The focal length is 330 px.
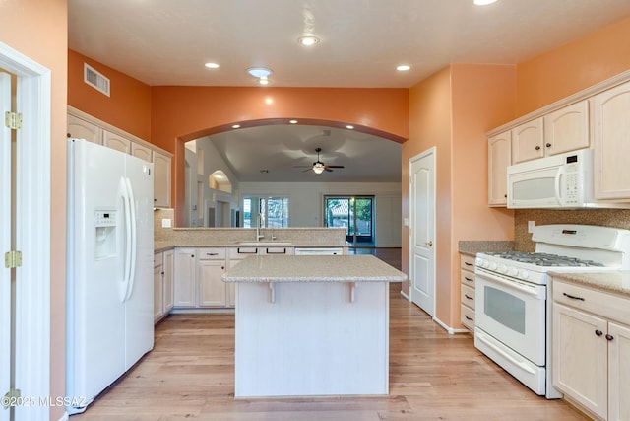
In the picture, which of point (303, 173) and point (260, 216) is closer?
point (260, 216)

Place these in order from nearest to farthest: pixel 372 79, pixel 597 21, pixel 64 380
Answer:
pixel 64 380 → pixel 597 21 → pixel 372 79

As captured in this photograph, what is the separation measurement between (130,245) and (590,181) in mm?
3284

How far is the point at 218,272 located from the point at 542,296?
3.25 m

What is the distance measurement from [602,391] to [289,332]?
71.1 inches

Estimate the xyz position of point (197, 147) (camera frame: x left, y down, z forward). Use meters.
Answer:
(2.61, -1.40, 7.31)

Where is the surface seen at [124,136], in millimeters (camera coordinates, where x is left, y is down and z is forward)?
(1864, -722, 3223)

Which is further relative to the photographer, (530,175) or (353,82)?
(353,82)

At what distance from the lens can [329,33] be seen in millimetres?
2848

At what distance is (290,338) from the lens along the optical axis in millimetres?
2209

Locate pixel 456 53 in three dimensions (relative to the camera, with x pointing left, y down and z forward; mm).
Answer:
(-1389, -1539, 3238)

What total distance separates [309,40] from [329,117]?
1.39 meters

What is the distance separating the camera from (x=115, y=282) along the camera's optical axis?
7.64 feet

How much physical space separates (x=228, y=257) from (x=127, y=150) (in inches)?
63.1

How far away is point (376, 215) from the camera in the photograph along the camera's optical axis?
39.2ft

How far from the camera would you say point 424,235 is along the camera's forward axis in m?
4.06

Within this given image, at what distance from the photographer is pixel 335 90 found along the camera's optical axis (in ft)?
14.1

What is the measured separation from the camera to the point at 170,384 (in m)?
2.41

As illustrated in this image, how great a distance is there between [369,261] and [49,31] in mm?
2487

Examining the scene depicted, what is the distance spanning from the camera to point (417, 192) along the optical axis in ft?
14.0

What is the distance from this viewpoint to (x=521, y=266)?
7.80 feet

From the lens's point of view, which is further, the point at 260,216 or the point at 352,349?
the point at 260,216

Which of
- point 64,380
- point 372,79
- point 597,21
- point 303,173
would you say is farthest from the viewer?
point 303,173
